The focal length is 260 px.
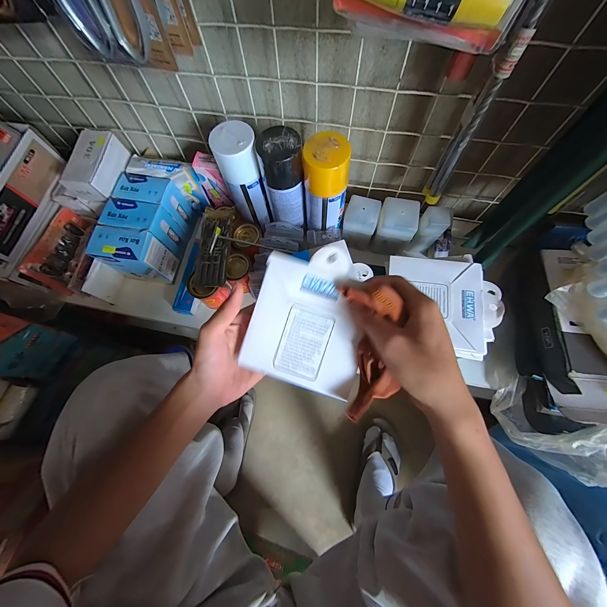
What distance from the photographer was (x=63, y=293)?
0.498m

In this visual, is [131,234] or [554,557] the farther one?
[131,234]

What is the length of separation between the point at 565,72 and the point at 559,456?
512 mm

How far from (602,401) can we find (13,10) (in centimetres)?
86.6

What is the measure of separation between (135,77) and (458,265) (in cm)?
57.1

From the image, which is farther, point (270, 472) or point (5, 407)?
point (270, 472)

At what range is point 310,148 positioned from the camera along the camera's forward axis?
0.336m

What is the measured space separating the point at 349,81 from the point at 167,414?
0.473 meters

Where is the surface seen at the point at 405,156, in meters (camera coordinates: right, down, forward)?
(0.168, -0.242, 0.422)

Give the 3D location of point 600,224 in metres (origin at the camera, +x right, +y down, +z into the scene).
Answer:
(0.367, -0.098, 0.316)

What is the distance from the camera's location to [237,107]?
15.77 inches

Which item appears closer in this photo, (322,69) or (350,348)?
(350,348)

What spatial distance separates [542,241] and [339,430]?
25.14 inches

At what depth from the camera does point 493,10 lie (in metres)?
0.141

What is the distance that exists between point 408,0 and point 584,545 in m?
0.468

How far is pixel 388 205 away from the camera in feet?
1.401

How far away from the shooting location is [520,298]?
0.424m

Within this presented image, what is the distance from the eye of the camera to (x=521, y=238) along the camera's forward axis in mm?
448

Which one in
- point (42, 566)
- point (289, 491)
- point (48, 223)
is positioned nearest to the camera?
point (42, 566)

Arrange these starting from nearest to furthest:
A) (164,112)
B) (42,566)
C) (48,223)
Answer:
(42,566), (164,112), (48,223)

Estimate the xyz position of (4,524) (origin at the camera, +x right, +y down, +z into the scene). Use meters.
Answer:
(-0.484, 0.358, 0.414)

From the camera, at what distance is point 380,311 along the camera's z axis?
249 millimetres

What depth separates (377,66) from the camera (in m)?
0.323
